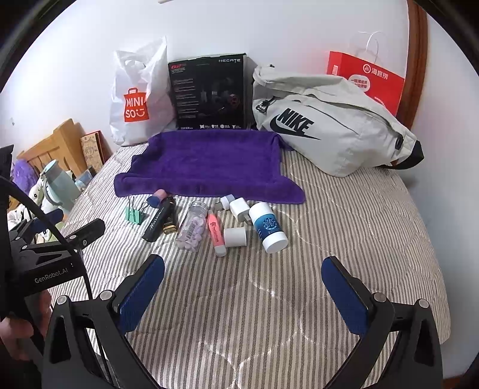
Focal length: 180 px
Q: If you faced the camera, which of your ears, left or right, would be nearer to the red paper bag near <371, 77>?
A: left
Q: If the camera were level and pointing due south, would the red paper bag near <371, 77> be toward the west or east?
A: west
